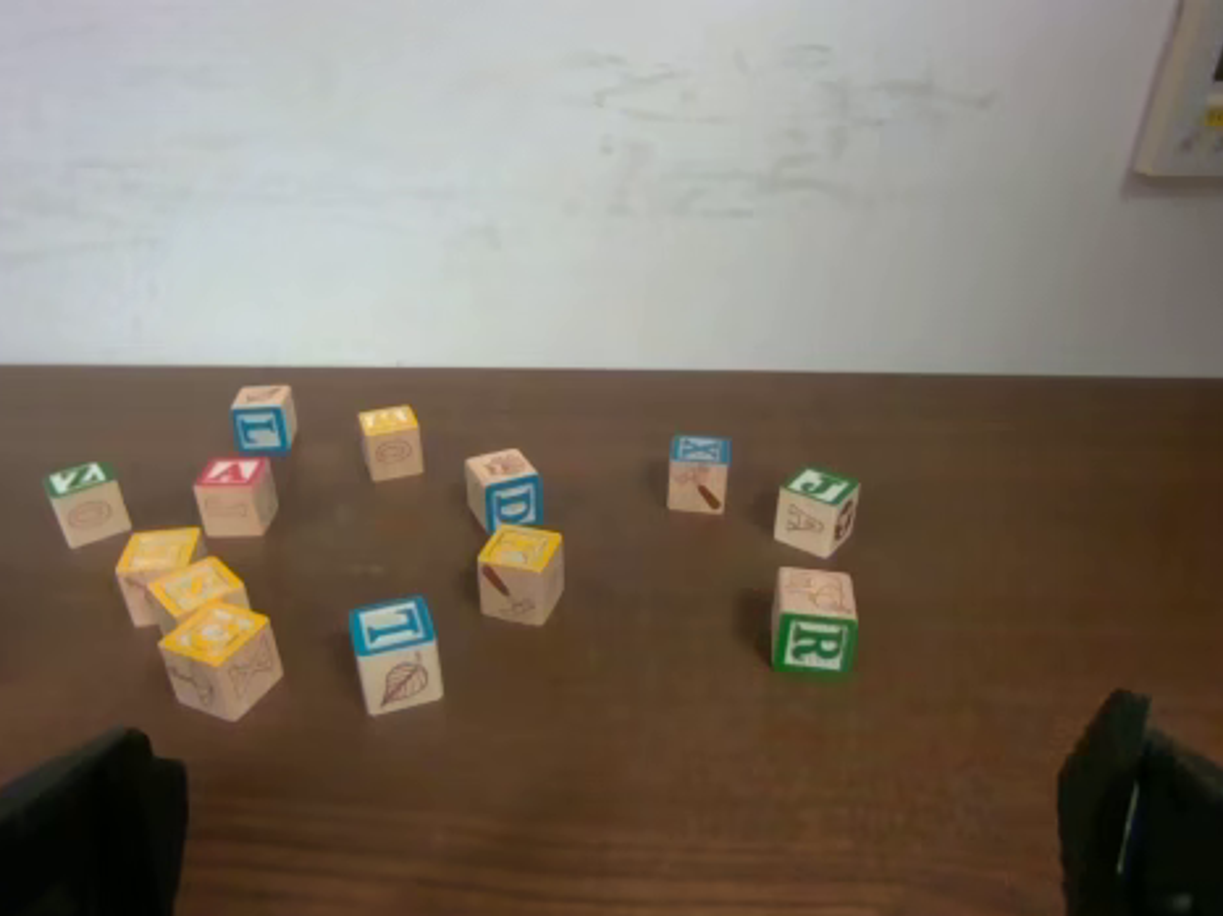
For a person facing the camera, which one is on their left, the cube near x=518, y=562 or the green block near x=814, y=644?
The green block.

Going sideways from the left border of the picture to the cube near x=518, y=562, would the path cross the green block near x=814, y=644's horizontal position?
No.

